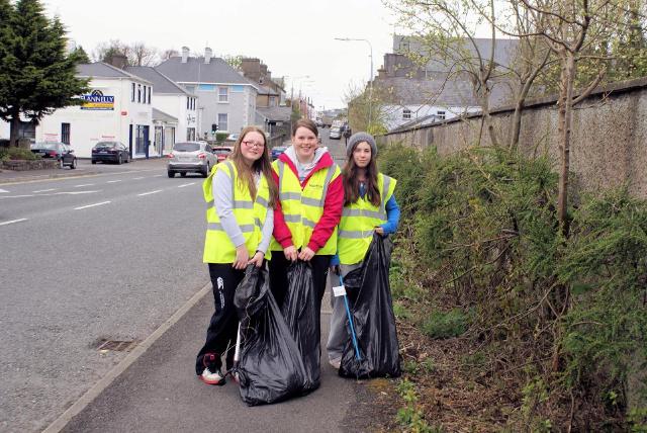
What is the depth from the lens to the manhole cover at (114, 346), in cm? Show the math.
Edges: (97, 344), (134, 346)
Real size across the line of sight: about 31.1 cm
Size in the image = sqrt((134 - 97)^2 + (346 - 344)^2) = 37 px
Focal length: about 740 px
Distance = focal length * real size / size in the image = 740 * 31.1 / 37 = 622.0 cm
